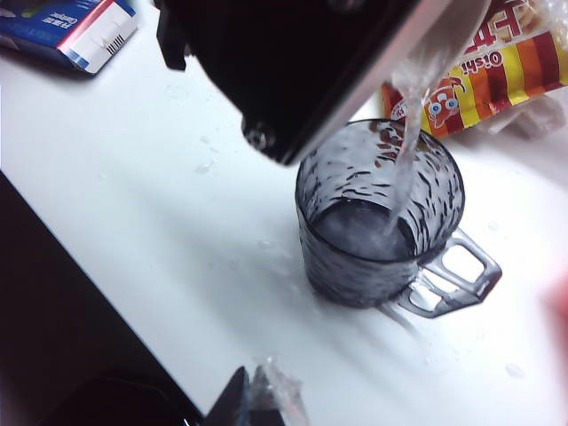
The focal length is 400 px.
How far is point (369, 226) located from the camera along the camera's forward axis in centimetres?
27.3

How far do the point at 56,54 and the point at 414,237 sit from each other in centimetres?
32.4

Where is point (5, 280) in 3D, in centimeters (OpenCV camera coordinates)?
(-19.7, 4.8, 28.1)

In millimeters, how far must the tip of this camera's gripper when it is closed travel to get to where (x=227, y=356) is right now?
166

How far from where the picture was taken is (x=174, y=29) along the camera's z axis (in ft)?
0.576

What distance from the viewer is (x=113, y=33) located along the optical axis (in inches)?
14.11

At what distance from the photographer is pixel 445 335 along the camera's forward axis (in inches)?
9.80

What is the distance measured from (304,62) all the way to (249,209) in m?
0.205

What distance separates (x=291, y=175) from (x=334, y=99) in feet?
0.684

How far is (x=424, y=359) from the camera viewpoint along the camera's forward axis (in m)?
0.244

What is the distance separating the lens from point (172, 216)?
29.4cm

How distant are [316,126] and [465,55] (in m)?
0.227

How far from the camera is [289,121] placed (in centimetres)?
10.5

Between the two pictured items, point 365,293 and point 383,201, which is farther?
point 383,201

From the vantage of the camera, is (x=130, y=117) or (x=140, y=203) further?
(x=130, y=117)

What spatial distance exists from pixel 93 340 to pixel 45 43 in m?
0.249

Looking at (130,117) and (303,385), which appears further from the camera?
(130,117)

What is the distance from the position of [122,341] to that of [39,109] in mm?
217

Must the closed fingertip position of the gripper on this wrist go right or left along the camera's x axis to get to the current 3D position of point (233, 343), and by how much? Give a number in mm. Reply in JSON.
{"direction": "left", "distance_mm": 26}

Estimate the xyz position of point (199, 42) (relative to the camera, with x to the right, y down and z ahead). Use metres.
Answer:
(-0.024, -0.045, 0.109)

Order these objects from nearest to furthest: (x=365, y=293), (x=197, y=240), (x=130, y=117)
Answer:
(x=365, y=293) → (x=197, y=240) → (x=130, y=117)

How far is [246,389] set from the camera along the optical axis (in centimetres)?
8.3

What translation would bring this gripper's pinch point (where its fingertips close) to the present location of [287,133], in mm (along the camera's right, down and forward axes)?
(9, -58, 12)

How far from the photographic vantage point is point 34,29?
0.346 meters

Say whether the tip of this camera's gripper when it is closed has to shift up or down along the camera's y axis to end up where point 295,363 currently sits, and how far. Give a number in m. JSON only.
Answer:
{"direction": "down", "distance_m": 0.055}

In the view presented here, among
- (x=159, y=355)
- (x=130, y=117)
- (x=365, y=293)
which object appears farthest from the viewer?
(x=130, y=117)

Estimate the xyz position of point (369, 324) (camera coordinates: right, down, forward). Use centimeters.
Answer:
(5.1, 7.1, 25.4)
